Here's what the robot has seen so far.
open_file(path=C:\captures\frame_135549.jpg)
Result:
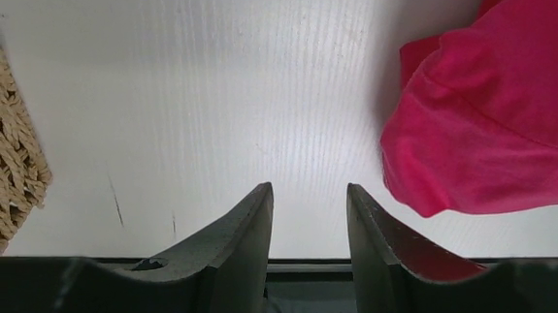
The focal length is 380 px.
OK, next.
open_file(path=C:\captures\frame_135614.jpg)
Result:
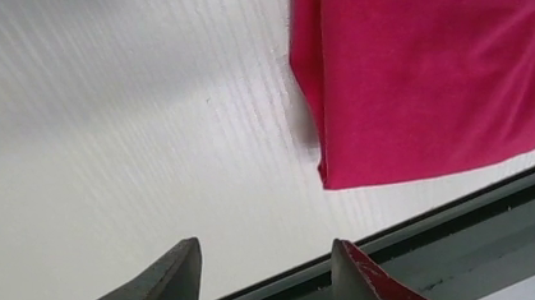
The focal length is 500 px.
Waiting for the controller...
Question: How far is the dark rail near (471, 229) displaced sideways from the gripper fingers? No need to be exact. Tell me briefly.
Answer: About 16 cm right.

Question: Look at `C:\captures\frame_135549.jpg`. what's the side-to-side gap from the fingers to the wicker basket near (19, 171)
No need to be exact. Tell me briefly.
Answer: Best guess: 17 cm left.

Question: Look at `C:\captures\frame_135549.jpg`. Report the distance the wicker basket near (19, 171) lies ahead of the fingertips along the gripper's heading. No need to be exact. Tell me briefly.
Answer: Around 5 cm forward.

